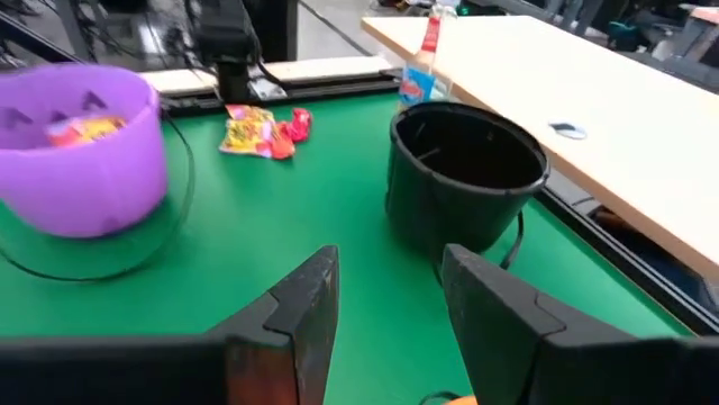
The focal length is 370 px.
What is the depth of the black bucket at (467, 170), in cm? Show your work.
True size ≈ 19.7 cm
Edges: (398, 233), (499, 116)
Size in the image = sqrt((499 - 398)^2 + (233 - 116)^2) = 155 px
Depth = focal length * true size / size in the image = 370 * 19.7 / 155 = 47.0 cm
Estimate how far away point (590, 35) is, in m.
2.88
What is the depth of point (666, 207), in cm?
54.2
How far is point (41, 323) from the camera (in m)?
0.33
